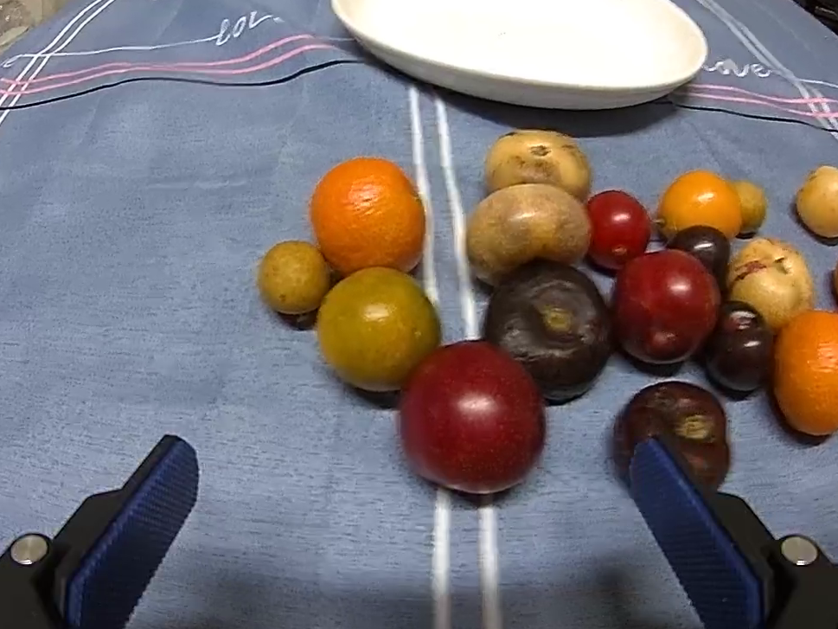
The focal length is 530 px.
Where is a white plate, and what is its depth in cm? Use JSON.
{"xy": [521, 28], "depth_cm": 34.3}
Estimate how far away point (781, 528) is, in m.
0.130
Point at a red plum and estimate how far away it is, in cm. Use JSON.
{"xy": [471, 417], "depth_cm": 12.7}
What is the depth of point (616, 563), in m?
0.130
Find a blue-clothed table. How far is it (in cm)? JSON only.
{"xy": [67, 257], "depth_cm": 20.6}
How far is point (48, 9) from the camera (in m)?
1.031
